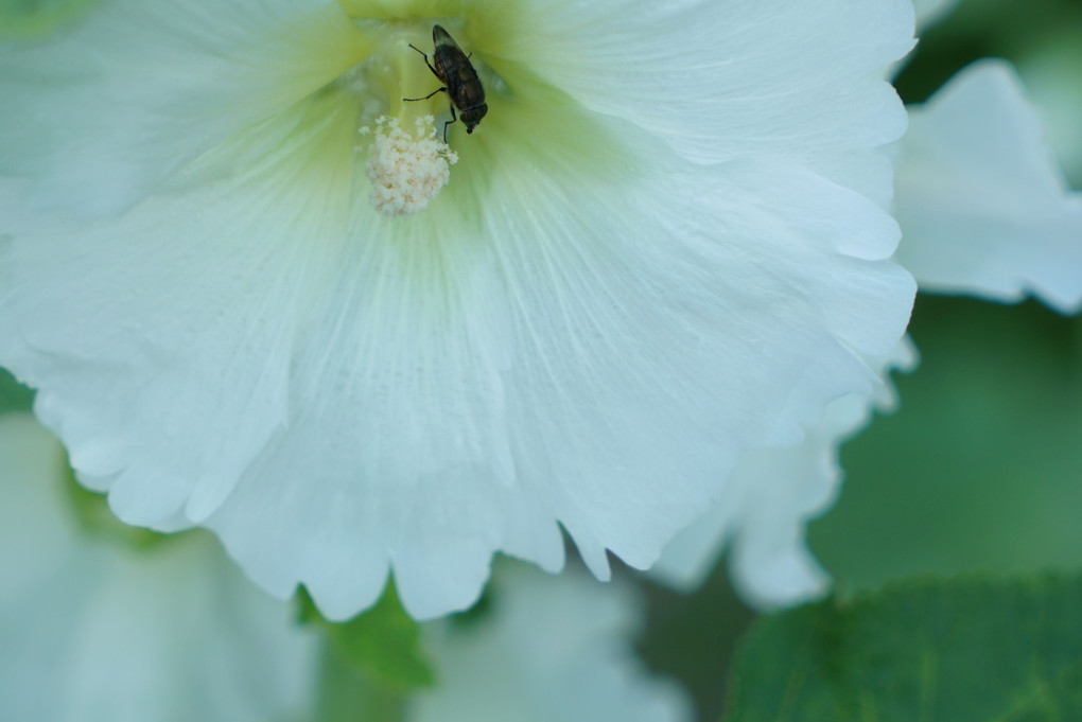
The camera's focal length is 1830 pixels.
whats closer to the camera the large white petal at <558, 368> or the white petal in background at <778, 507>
The large white petal.
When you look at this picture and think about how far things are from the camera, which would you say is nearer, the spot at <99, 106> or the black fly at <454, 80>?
Should be the spot at <99, 106>.
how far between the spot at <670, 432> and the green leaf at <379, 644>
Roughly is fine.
About 4 cm, straight-line.
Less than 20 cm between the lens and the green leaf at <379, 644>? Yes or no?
Yes
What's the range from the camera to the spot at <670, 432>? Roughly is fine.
15 cm, roughly.
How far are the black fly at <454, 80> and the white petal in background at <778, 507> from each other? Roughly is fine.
About 6 cm, straight-line.
